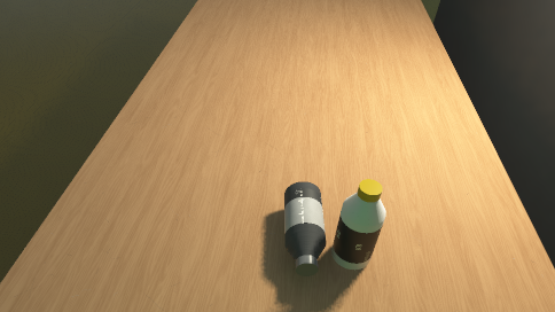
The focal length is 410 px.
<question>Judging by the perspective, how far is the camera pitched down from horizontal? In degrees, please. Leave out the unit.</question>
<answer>38</answer>
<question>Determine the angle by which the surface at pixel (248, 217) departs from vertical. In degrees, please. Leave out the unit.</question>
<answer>90</answer>
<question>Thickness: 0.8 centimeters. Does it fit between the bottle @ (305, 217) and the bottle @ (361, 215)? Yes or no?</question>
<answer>yes</answer>
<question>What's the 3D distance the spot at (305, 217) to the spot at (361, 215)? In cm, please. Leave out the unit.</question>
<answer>8.8</answer>
